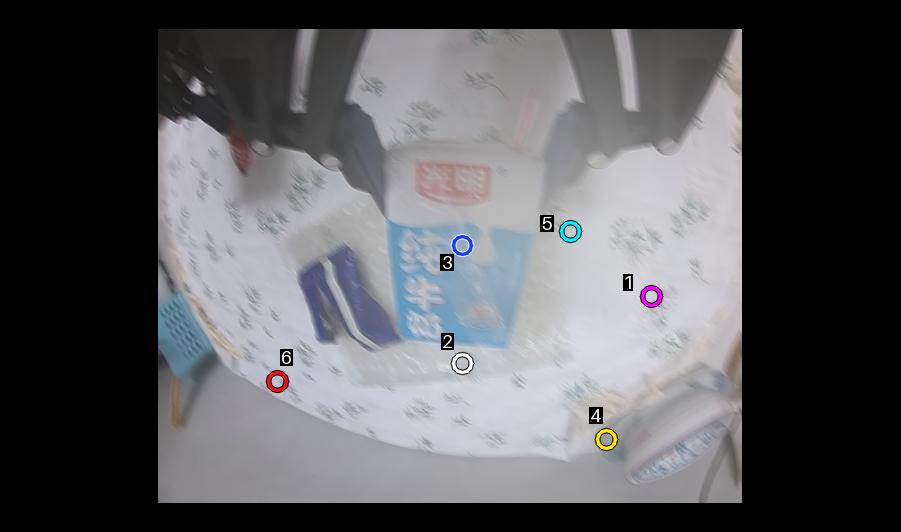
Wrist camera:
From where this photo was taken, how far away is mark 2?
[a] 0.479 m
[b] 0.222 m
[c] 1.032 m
[b]
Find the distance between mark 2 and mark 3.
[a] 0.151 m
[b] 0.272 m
[a]
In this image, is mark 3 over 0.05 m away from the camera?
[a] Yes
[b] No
[a]
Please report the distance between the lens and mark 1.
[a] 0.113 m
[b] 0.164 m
[b]
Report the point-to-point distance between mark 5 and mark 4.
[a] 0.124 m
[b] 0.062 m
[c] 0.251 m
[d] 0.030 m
[c]
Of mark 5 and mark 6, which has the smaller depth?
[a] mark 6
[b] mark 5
[b]
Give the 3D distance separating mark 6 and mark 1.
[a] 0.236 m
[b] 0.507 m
[b]
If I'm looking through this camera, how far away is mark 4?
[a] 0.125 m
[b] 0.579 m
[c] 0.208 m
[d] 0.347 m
[c]
